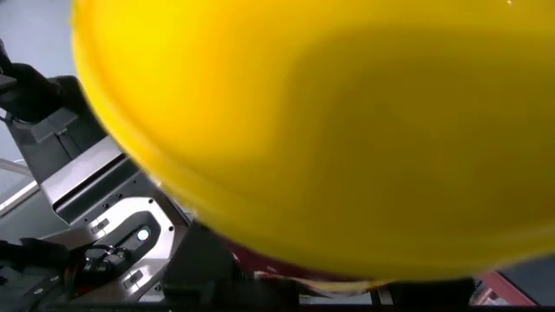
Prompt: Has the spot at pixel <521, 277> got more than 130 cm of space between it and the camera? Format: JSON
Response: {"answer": false}

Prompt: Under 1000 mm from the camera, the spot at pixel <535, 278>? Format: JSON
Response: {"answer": true}

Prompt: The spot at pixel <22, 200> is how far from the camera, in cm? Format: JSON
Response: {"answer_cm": 148.7}

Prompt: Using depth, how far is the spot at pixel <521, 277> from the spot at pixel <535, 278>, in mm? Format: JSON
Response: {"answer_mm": 22}

